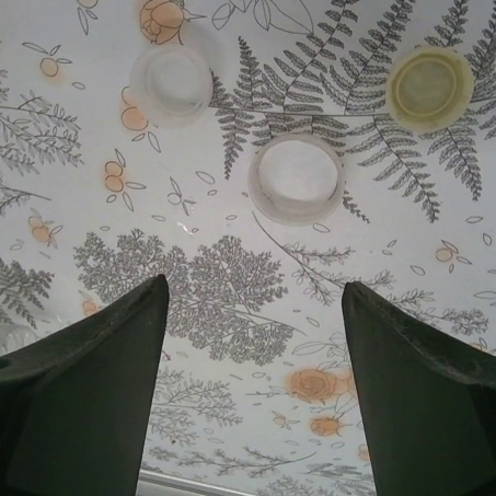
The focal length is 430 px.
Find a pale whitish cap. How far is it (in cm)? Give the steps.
Location: (171, 85)
Edges: (153, 48), (190, 123)
Apparent size = sqrt((190 - 153)^2 + (123 - 48)^2) = 84 px
True size ≈ 3.3 cm
Distance = focal length * true size / apparent size = 430 * 3.3 / 84 = 16.9 cm
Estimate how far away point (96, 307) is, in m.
0.26
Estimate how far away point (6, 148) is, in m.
0.22
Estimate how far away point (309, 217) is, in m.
0.19
